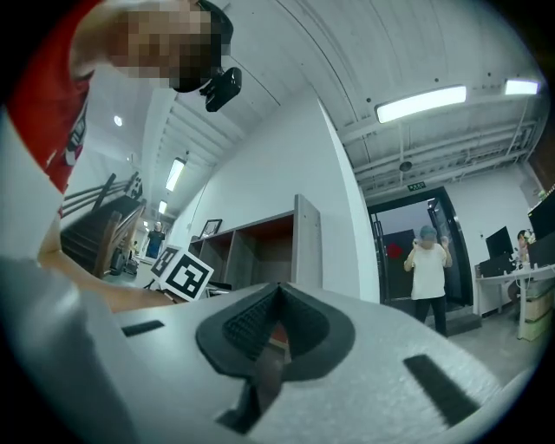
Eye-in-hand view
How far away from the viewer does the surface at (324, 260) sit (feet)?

The surface at (324, 260) sits about 1.1 ft away.

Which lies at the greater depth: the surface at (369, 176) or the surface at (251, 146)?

The more distant is the surface at (369, 176).

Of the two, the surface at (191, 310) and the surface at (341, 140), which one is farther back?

The surface at (341, 140), it's more distant.

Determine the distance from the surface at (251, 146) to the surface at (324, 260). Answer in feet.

4.2 ft

